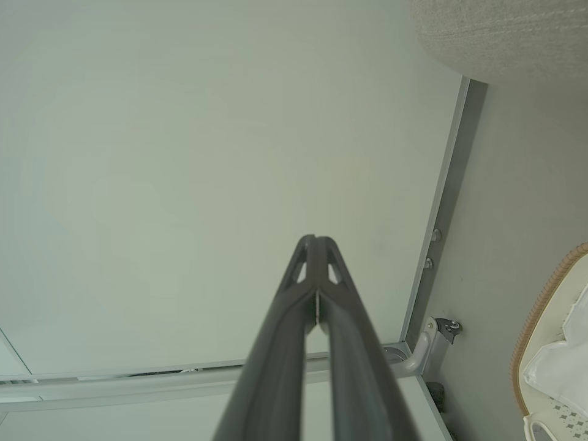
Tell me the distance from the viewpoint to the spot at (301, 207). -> 0.742 m from the camera.
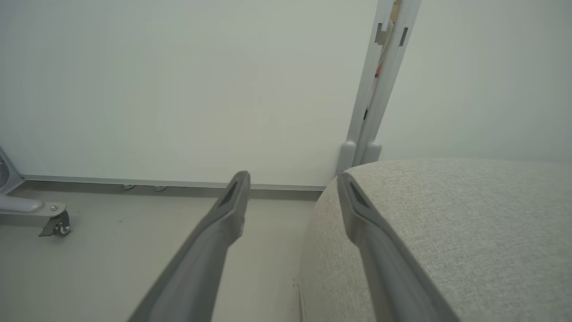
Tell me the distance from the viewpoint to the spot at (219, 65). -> 0.470 m from the camera.
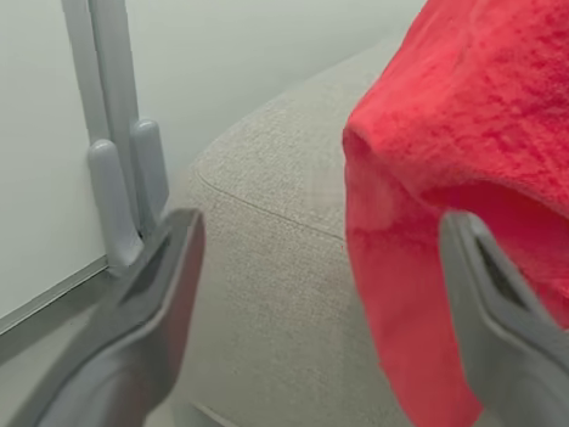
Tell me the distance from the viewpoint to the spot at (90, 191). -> 0.744 m from the camera.
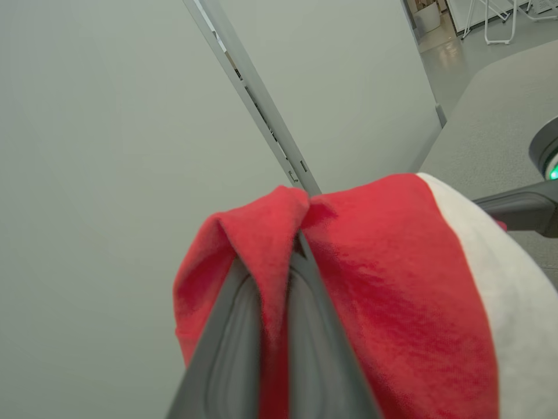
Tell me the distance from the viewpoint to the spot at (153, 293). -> 0.535 m from the camera.
